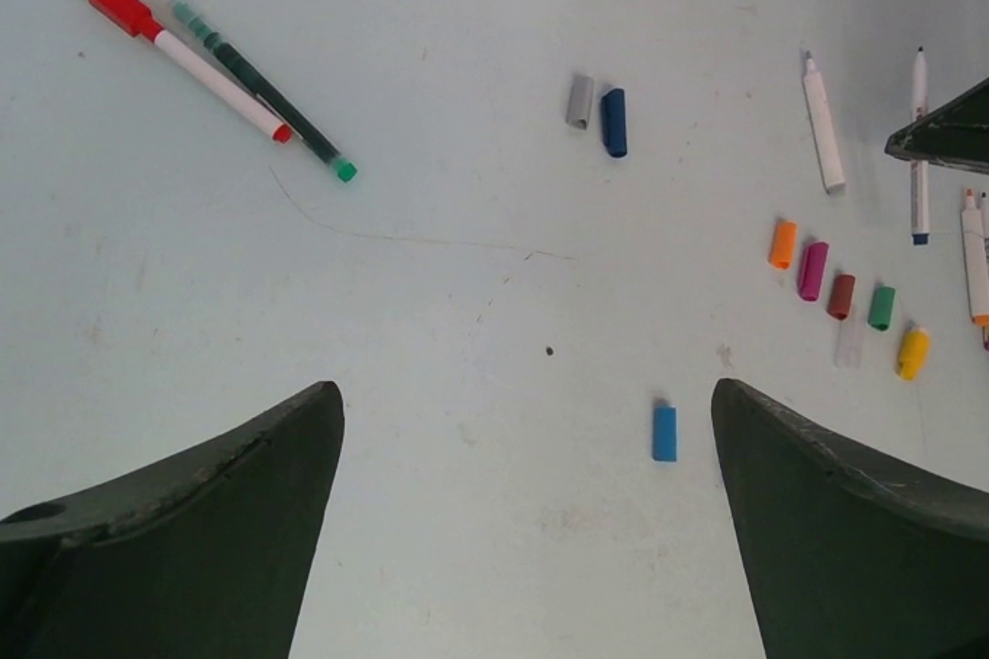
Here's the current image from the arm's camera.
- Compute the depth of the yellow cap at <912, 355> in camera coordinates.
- about 0.434 metres
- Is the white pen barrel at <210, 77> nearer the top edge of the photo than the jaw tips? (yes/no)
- yes
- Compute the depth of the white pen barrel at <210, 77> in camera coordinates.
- about 0.295 metres
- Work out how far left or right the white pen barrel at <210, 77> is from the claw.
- 0.153 metres to the left
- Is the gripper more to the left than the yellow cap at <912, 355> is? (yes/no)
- yes
